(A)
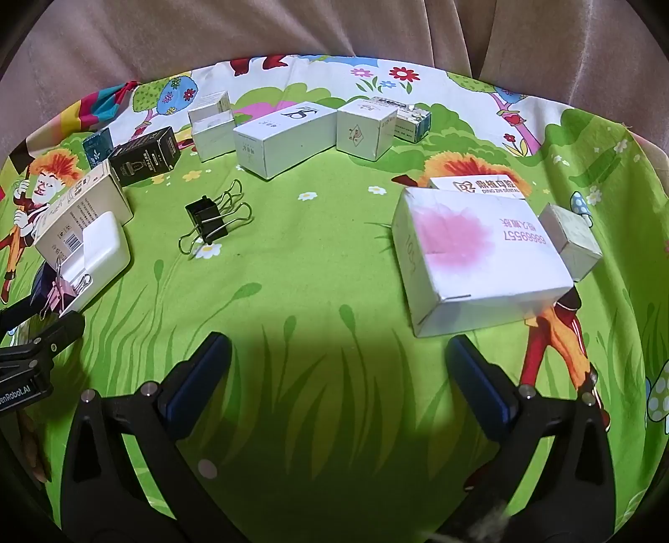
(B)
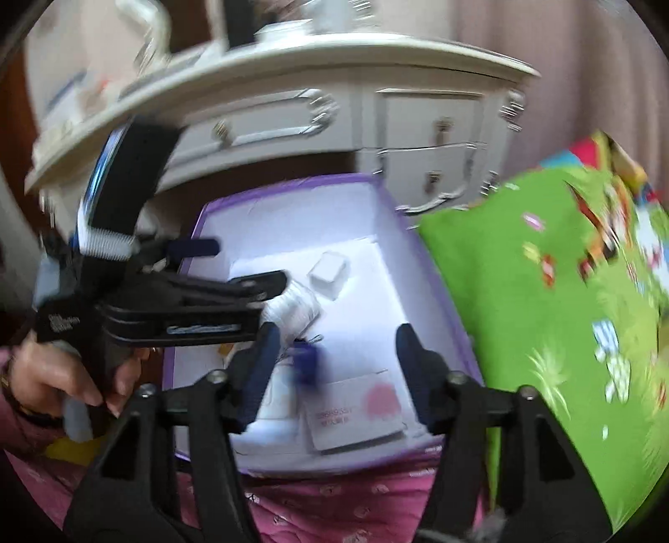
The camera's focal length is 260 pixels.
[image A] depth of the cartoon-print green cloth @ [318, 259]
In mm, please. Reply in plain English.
It's about 143 millimeters away.
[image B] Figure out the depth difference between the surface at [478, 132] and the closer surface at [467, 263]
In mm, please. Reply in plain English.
About 200 millimeters.
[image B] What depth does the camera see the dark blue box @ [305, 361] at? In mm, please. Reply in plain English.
Looks like 261 millimeters.
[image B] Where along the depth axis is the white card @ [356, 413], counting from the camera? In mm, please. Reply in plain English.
It's 205 millimeters away.
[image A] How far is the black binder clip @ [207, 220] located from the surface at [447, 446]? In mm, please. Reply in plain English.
My estimate is 175 millimeters.
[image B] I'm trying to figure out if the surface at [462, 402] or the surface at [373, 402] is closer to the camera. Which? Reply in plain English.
The surface at [462, 402] sits closer.
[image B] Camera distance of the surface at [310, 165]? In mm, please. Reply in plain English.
Roughly 468 millimeters from the viewpoint.
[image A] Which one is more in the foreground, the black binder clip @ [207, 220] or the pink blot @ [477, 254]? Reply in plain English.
Should be the pink blot.
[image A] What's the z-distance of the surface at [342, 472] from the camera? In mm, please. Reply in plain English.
The surface at [342, 472] sits about 78 millimeters away.
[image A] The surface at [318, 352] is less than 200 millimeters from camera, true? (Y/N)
Y
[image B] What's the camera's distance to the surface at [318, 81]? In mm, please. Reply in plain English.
Estimated at 321 millimeters.
